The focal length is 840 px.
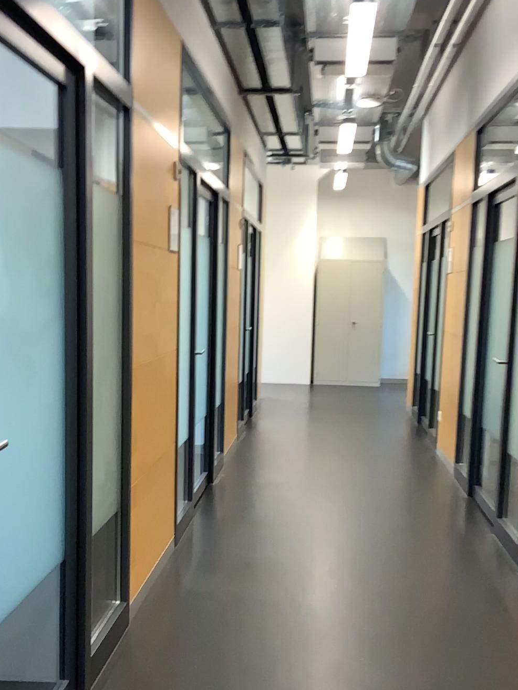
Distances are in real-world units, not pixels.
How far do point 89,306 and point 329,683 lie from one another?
5.12ft

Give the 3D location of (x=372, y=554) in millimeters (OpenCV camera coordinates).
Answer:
(602, 1108, 4405)

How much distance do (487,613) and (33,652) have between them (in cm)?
197

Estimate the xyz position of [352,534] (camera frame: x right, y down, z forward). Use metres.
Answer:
(0.53, 1.08, 4.74)

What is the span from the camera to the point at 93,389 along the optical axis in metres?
2.84

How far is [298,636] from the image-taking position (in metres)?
3.32

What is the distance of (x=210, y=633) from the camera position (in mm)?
3334

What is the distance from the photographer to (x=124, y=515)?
11.4 feet

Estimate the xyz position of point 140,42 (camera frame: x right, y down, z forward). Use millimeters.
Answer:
(-471, -1194, 3401)

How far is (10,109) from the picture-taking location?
370 cm

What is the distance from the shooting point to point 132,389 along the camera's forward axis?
3.52 metres

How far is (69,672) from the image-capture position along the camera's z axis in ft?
8.97

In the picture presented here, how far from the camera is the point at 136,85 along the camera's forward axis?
337 centimetres

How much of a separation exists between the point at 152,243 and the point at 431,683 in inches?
81.5

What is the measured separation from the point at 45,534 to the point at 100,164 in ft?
5.09

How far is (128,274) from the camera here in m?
3.48
